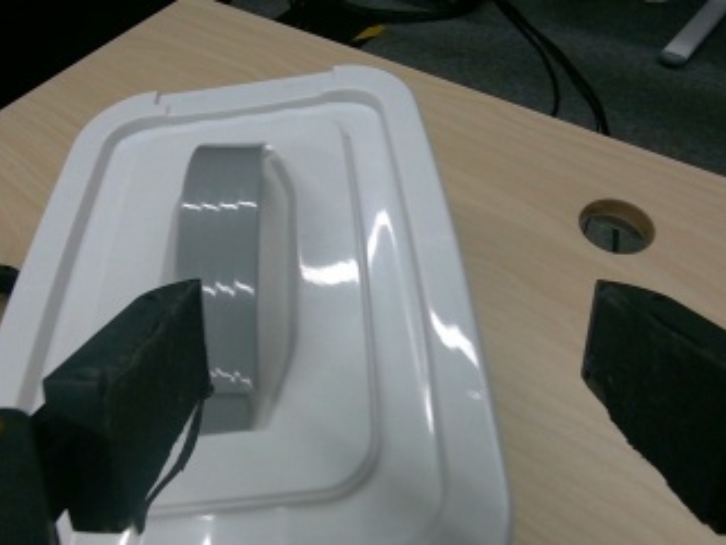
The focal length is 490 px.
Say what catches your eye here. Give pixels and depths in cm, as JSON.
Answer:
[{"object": "handle", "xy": [232, 262], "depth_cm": 15.9}, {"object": "lid", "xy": [373, 330], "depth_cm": 16.9}]

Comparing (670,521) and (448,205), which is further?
(670,521)

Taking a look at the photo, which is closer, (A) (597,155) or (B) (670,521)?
(B) (670,521)

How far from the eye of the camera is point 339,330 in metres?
0.17

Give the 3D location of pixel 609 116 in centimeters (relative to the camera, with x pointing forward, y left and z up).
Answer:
(132.0, -65.5, 41.4)

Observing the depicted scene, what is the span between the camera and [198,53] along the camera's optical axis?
0.52 m

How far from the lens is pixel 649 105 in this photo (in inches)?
52.43

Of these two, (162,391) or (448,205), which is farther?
(448,205)

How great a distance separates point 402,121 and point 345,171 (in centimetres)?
3.6

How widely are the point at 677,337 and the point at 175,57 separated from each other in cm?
55.6

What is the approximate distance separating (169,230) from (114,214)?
31 mm

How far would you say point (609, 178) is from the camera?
14.62 inches

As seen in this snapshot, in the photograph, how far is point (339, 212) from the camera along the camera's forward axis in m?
0.20

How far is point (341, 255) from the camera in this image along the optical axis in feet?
0.61

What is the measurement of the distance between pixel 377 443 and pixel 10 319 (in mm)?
149

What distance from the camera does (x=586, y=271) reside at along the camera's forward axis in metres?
0.33

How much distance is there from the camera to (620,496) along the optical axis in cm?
25.0

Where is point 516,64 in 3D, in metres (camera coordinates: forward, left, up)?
(1.473, -0.455, 0.619)
